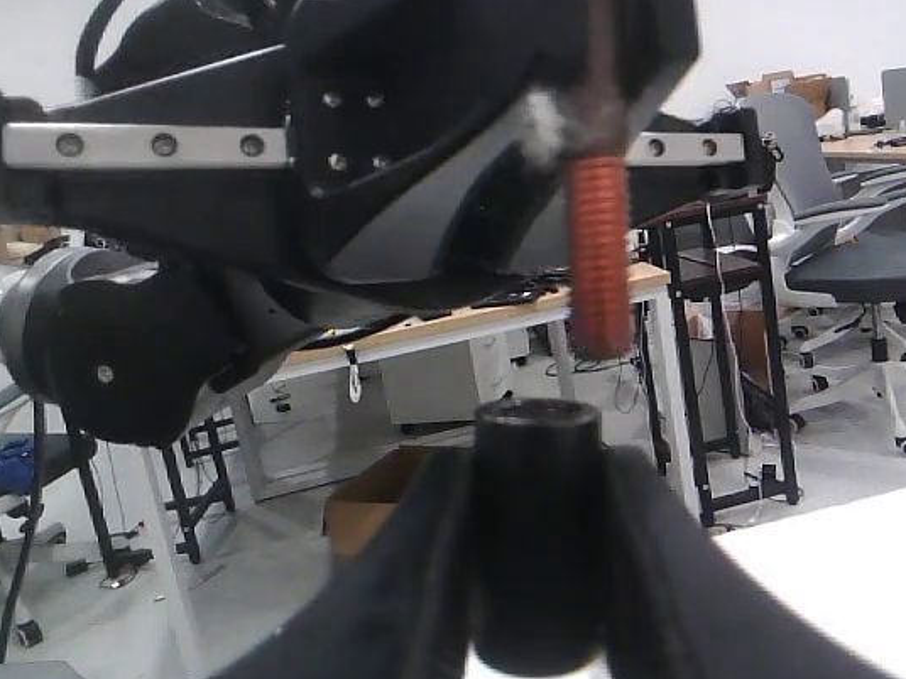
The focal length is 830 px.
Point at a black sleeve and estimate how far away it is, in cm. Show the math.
Pixel: (534, 556)
Edges: (538, 399), (538, 676)
Size in the image = 676 - 399 = 277 px
Real size ≈ 3.4 cm
Distance = focal length × real size / size in the image = 830 × 3.4 / 277 = 10.2 cm
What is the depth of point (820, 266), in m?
2.630
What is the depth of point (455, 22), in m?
0.126
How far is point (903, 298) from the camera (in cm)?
238.7
